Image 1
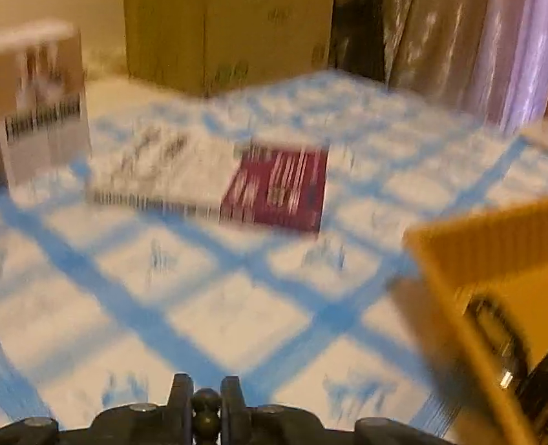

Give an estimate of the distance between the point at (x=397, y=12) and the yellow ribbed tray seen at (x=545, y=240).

about 1.627 meters

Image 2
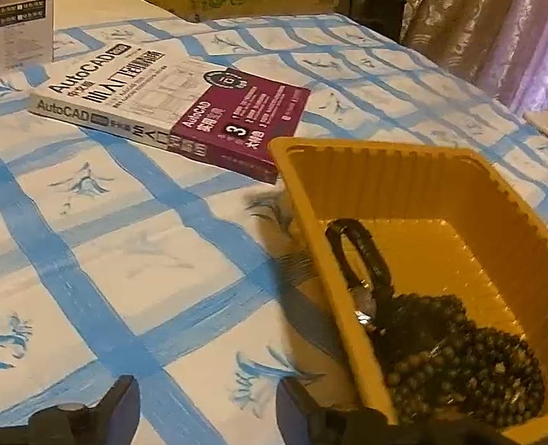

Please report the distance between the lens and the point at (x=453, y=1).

about 1.564 meters

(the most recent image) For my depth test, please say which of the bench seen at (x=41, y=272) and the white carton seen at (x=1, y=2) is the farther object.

the white carton

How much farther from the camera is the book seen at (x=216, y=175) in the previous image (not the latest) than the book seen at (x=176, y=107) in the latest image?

0.090 meters

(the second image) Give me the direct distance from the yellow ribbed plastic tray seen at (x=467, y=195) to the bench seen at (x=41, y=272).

about 0.357 meters

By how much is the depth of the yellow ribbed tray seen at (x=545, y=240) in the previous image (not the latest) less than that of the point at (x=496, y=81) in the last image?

1.111 meters

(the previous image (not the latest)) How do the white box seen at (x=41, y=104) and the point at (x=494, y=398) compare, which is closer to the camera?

the point at (x=494, y=398)

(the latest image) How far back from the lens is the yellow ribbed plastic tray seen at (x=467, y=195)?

about 0.416 meters

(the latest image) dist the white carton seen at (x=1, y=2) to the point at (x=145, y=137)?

about 0.243 meters

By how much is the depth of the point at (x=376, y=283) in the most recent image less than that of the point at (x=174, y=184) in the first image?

0.214 meters

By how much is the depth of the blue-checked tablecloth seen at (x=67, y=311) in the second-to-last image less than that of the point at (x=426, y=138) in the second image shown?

0.236 meters

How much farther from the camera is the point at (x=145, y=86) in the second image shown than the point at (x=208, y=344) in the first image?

0.132 meters

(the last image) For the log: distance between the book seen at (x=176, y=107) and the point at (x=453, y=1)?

about 1.529 meters

